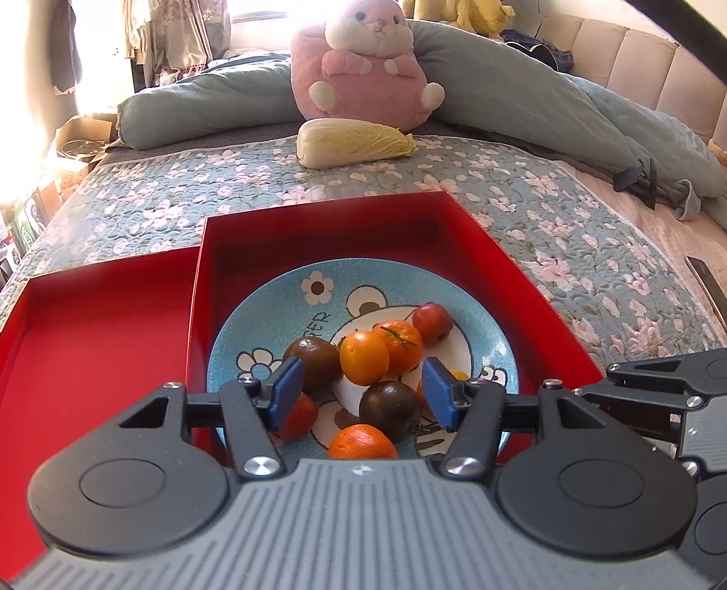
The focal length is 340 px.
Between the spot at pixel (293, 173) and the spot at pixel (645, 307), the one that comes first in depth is the spot at pixel (645, 307).
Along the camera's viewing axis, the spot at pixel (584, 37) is 112 cm out.
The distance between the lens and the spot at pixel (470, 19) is 125 cm.
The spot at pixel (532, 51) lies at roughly 121 cm from the camera.
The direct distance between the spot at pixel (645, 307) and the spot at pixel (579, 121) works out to 56 cm.
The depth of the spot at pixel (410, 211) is 33 cm.
